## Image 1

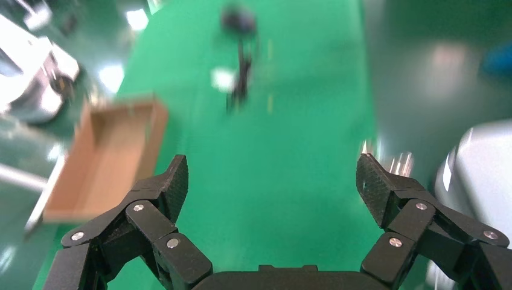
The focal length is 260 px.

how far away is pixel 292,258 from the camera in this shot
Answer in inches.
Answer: Estimated at 14.2 inches.
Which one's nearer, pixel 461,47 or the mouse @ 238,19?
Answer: I'd say pixel 461,47.
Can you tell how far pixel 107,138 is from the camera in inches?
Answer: The depth is 21.7 inches.
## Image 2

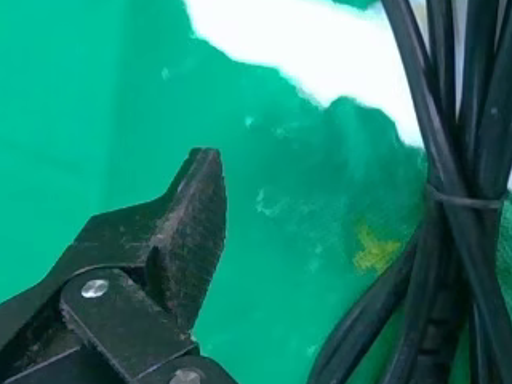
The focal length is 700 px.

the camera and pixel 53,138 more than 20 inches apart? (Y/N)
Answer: N
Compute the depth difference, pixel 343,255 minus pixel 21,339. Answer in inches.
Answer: Approximately 3.0 inches.
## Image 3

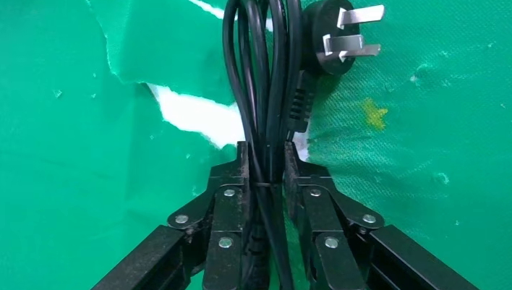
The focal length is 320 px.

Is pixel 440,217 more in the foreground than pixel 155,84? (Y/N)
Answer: Y
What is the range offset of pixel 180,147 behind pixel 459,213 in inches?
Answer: Approximately 1.5 inches.
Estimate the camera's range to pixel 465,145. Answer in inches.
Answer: Pixel 465,145 sits about 6.3 inches away.
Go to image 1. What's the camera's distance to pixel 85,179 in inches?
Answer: Pixel 85,179 sits about 20.7 inches away.
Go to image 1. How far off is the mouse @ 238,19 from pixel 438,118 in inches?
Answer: Straight line: 17.9 inches.
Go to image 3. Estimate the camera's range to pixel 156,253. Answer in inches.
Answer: About 3.6 inches.
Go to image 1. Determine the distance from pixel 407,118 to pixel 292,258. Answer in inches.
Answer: approx 11.0 inches
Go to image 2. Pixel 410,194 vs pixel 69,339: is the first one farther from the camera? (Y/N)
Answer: Y
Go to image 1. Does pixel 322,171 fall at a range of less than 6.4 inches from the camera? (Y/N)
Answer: N
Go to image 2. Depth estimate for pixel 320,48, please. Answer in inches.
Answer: Its depth is about 7.2 inches.
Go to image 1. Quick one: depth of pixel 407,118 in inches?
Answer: That's 16.2 inches.
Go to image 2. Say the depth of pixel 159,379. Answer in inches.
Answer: Close to 3.7 inches.
